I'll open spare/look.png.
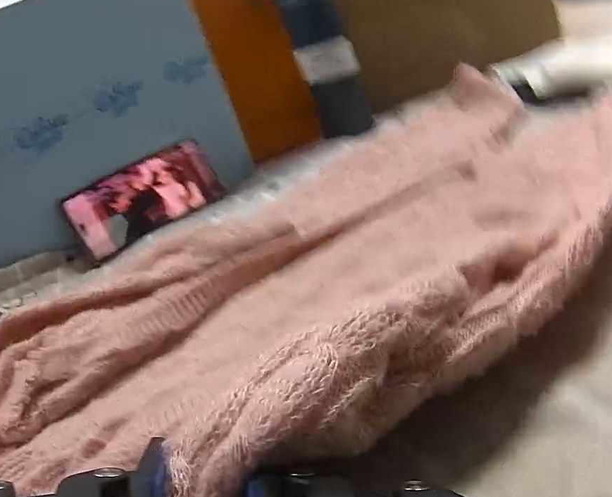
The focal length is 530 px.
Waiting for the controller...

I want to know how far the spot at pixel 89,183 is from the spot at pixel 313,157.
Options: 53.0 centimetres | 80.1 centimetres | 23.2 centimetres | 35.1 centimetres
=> 23.2 centimetres
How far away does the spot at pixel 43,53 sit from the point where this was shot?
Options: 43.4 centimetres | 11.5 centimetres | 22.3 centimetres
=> 43.4 centimetres
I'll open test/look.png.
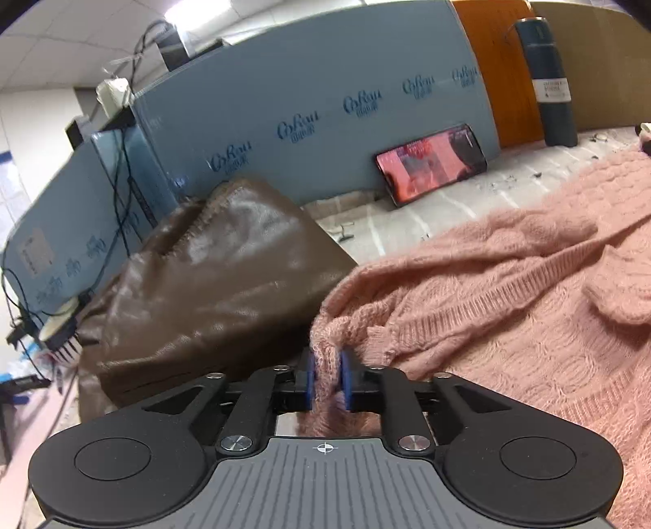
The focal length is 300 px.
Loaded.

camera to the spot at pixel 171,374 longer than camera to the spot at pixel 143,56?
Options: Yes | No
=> No
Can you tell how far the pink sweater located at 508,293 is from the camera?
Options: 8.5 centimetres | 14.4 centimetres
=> 14.4 centimetres
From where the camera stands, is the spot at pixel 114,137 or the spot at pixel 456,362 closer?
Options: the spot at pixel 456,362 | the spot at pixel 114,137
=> the spot at pixel 456,362
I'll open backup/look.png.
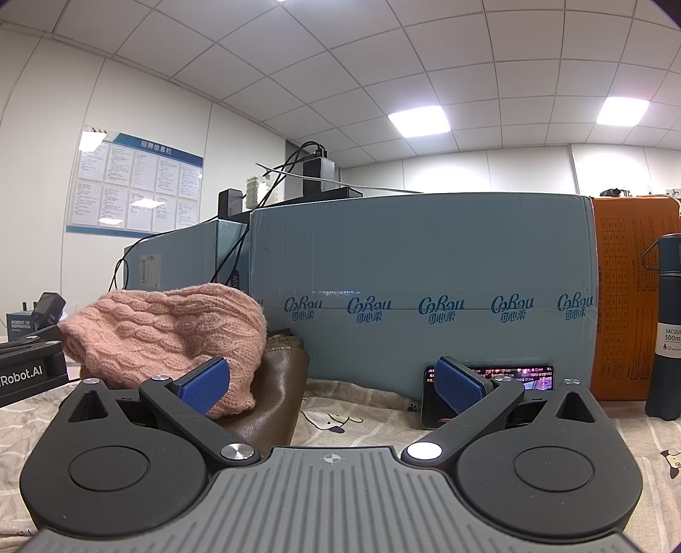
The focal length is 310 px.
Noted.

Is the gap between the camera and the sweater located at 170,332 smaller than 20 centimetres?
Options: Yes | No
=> No
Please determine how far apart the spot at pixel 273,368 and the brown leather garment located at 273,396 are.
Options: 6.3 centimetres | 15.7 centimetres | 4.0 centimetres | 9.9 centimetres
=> 4.0 centimetres
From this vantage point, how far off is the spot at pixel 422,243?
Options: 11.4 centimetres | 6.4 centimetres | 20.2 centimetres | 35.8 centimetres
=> 35.8 centimetres
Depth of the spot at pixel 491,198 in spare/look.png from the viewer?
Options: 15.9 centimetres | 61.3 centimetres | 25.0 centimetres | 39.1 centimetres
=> 25.0 centimetres
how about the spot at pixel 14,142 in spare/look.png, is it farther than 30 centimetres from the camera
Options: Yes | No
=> Yes
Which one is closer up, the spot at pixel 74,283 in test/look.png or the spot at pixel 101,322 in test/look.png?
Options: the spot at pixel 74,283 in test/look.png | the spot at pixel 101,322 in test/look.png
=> the spot at pixel 101,322 in test/look.png
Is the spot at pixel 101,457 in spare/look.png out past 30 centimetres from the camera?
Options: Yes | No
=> No
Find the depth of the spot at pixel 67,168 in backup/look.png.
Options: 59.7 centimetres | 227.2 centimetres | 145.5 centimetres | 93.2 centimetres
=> 145.5 centimetres
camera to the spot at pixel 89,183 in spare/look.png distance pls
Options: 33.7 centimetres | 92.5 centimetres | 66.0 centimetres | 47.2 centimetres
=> 47.2 centimetres
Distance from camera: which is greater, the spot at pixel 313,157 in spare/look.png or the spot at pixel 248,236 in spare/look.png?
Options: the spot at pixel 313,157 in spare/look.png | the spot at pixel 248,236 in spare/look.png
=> the spot at pixel 313,157 in spare/look.png
